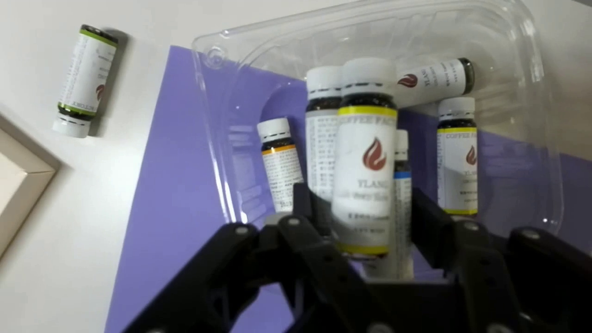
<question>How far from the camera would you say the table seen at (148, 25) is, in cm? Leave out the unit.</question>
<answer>25.3</answer>
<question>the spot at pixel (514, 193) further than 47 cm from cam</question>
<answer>no</answer>
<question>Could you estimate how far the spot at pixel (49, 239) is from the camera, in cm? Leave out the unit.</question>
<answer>27.2</answer>
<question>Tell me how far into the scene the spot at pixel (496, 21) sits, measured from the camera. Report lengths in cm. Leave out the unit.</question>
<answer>23.5</answer>
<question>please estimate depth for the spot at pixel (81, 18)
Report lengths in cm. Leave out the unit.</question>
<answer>25.6</answer>
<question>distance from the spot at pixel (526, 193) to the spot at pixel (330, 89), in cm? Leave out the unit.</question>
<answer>18.0</answer>
